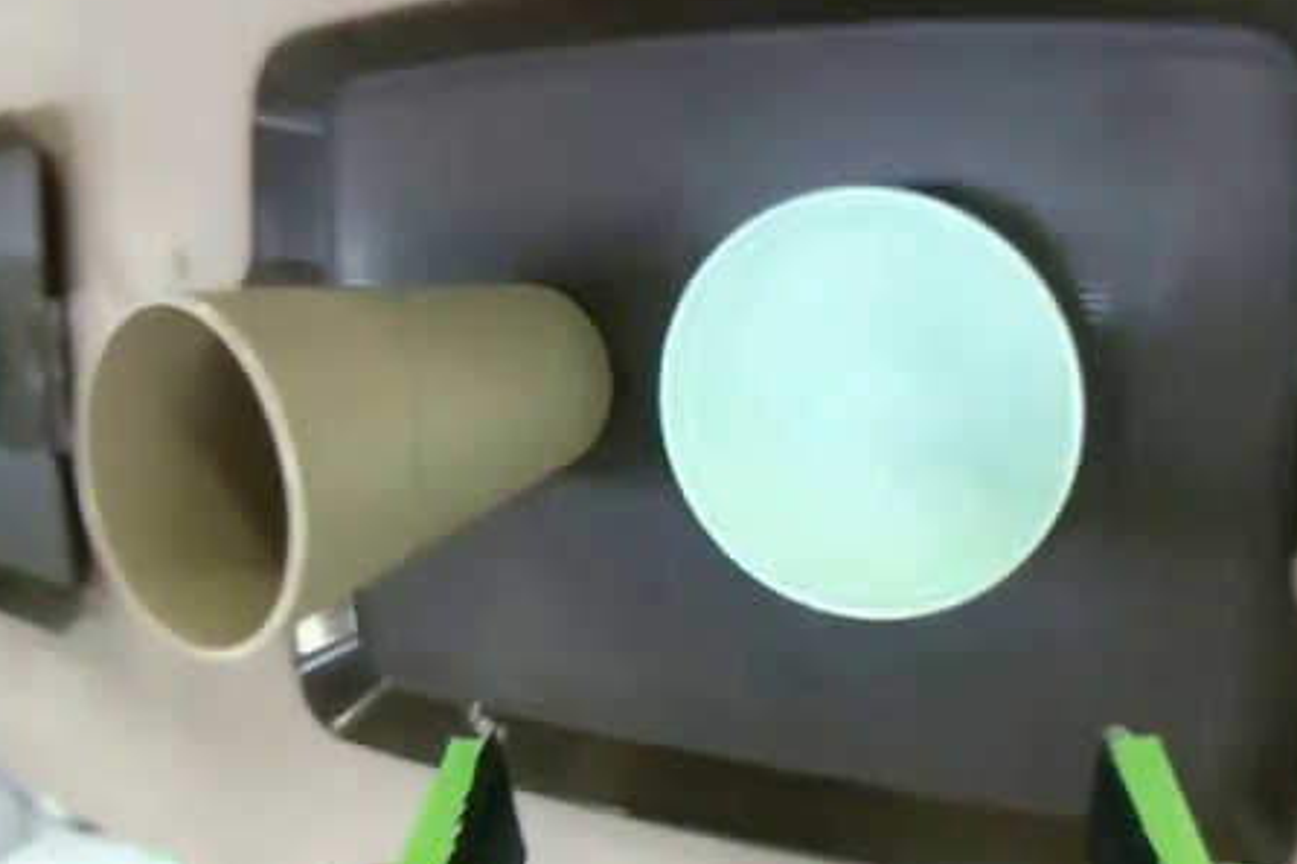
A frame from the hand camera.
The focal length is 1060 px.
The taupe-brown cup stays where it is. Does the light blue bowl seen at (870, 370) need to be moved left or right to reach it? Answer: left
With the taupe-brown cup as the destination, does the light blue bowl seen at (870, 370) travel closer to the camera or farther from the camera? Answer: closer
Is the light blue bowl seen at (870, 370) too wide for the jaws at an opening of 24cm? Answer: no
